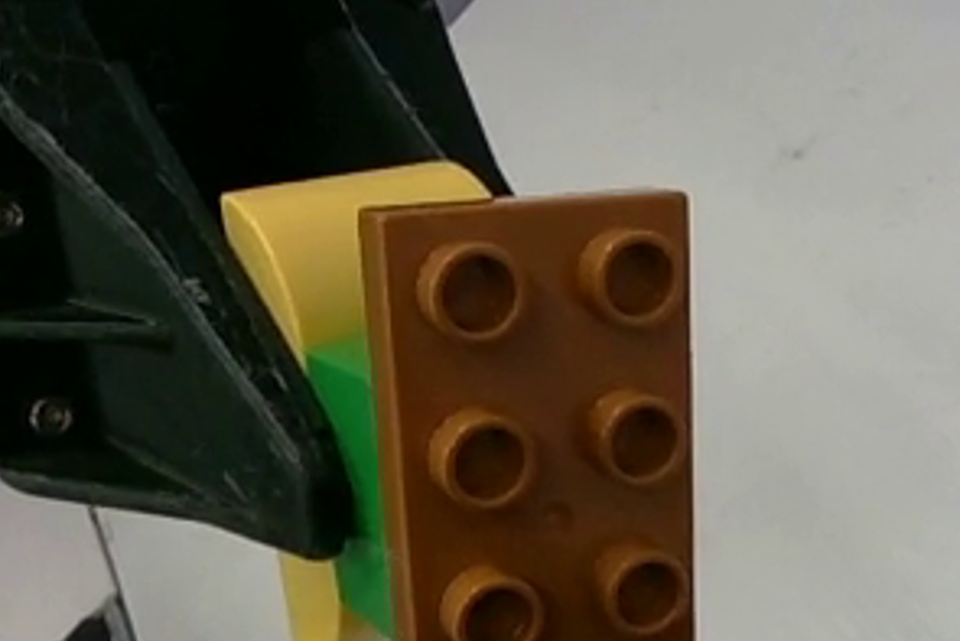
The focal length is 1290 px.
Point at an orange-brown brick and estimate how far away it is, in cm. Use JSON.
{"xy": [528, 320], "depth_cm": 12.8}
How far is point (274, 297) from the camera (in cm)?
14.8
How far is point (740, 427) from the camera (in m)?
0.51
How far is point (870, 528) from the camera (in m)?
0.46
